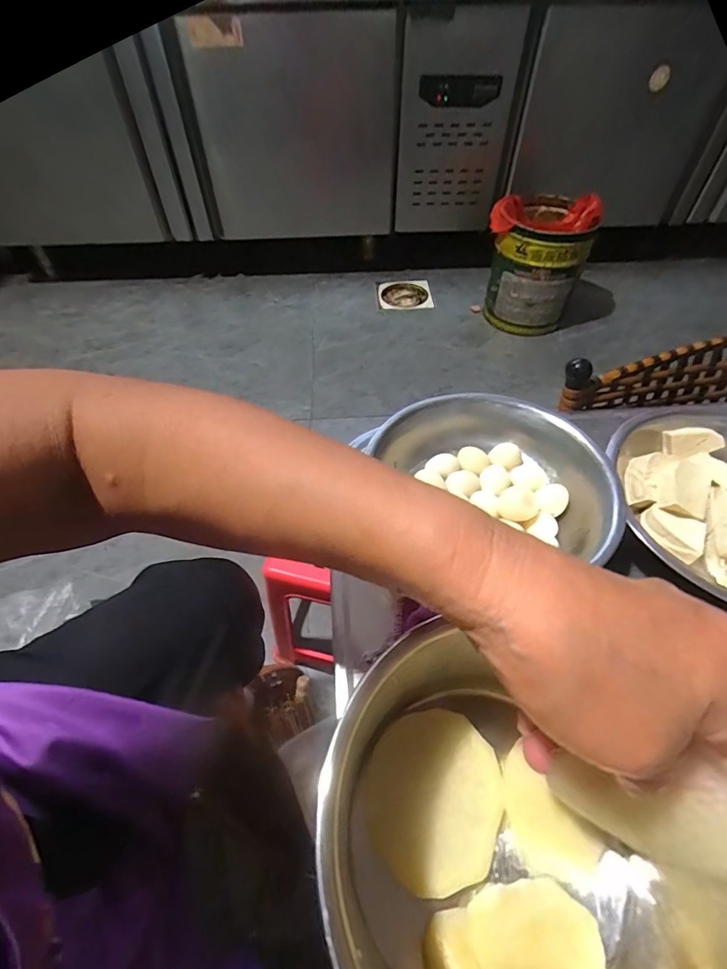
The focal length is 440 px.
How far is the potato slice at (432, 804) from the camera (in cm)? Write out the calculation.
Edge pixels: (432, 709), (432, 899)
Real size: about 10.3 cm
Size in the image = 899 - 709 = 190 px
Distance = focal length * real size / size in the image = 440 * 10.3 / 190 = 23.9 cm
